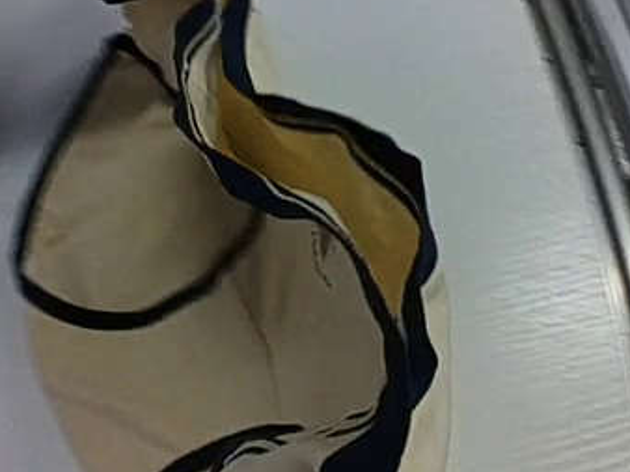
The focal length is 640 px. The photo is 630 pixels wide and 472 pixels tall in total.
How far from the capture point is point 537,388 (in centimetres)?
22.2

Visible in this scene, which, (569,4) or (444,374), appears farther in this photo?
(569,4)

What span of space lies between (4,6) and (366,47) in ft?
0.74

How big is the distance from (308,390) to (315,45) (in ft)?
0.50

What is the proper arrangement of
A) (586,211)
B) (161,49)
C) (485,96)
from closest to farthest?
(586,211) < (485,96) < (161,49)

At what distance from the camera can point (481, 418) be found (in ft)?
0.73

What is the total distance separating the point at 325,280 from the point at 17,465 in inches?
6.40

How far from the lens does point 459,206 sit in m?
0.25

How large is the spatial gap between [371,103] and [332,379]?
4.59 inches

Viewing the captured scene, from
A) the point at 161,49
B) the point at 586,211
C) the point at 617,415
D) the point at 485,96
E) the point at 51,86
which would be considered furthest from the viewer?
the point at 51,86

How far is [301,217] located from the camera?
0.788 feet

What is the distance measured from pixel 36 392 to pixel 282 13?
209 mm

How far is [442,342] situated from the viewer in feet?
0.77

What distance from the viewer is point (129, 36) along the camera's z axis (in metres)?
0.30

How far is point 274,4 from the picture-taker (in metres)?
0.29

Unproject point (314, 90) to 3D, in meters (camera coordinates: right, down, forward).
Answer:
(-0.001, -0.064, 0.275)

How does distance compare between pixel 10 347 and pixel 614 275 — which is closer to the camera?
pixel 614 275

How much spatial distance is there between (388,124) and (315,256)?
6.6cm

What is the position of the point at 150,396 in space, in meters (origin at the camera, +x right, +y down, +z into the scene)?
(-0.067, 0.066, 0.249)

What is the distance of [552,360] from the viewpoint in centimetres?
22.3

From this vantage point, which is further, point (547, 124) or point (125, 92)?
point (125, 92)

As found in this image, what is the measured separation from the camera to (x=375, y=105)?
10.49 inches

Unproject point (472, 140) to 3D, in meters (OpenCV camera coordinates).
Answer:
(0.065, -0.039, 0.254)
